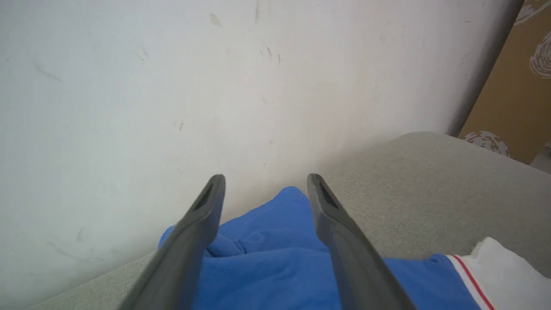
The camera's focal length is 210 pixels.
<question>How far is point (99, 237) to the pale wall located at (172, 85)?</question>
<answer>about 11.3 inches</answer>
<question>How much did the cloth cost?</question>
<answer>Can't tell from the photo</answer>
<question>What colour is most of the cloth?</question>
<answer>Bright blue</answer>
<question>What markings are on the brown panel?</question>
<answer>The brown panel has pale, swirling line patterns on it.</answer>
<question>Can you tell how far point (99, 237) is from the camera?</question>
<answer>about 13.7 inches</answer>
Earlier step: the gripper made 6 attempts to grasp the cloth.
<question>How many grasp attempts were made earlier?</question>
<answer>The gripper made 6 grasp attempts earlier.</answer>
